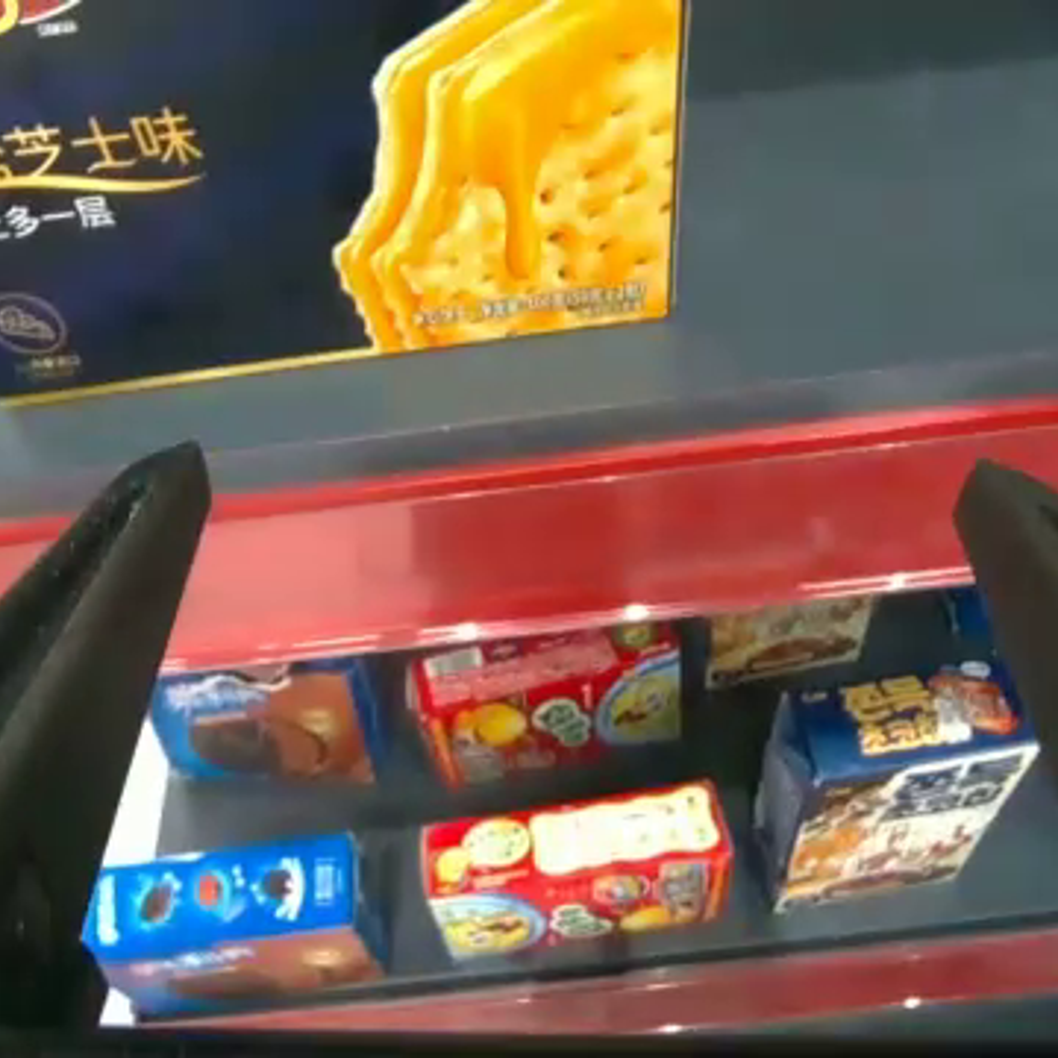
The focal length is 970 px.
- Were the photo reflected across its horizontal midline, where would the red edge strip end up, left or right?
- right
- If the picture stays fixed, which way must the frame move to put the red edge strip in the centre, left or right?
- right
